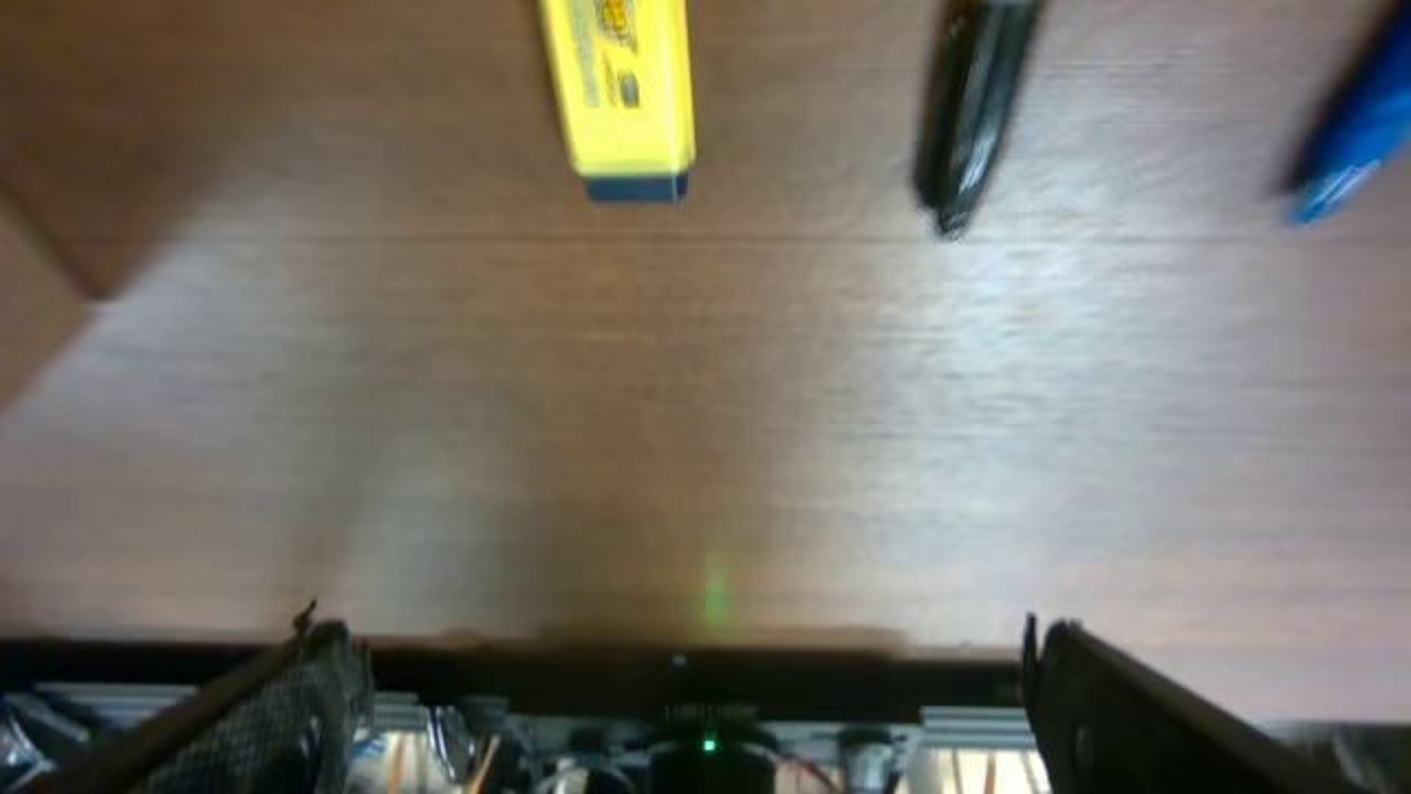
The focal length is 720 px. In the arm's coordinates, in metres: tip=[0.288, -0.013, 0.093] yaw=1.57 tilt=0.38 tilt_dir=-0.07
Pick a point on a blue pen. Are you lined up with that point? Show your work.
Blue pen: pixel (1359, 140)
Going straight down, the gripper lands at: (714, 220)
Gap right in the picture ~ 0.125 m
Gap up in the picture ~ 0.027 m
Picture right, in the arm's axes = (cos(yaw), sin(yaw)) = (cos(1.57), sin(1.57)) = (0.001, 1.000)
Picture up, in the arm's axes = (-sin(yaw), cos(yaw)) = (-1.000, 0.001)
Move = gap right * picture right + gap up * picture up = 0.125 * (0.001, 1.000) + 0.027 * (-1.000, 0.001) = (-0.027, 0.125) m
New position = tip + move = (0.288, -0.013) + (-0.027, 0.125) = (0.261, 0.112) m
Distance to move = sqrt((-0.027)**2 + 0.125**2) = 0.128 m
Lined up (within 0.02 m)? 0.128 >= 0.02, so no
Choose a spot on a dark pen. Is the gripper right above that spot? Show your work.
Dark pen: pixel (986, 36)
Going straight down, the gripper lands at: (714, 220)
Gap right in the picture ~ 0.048 m
Gap up in the picture ~ 0.046 m
Picture right, in the arm's axes = (cos(yaw), sin(yaw)) = (cos(1.57), sin(1.57)) = (0.001, 1.000)
Picture up, in the arm's axes = (-sin(yaw), cos(yaw)) = (-1.000, 0.001)
Move = gap right * picture right + gap up * picture up = 0.048 * (0.001, 1.000) + 0.046 * (-1.000, 0.001) = (-0.046, 0.048) m
New position = tip + move = (0.288, -0.013) + (-0.046, 0.048) = (0.242, 0.035) m
Distance to move = sqrt((-0.046)**2 + 0.048**2) = 0.066 m
Lined up (within 0.02 m)? 0.066 >= 0.02, so no
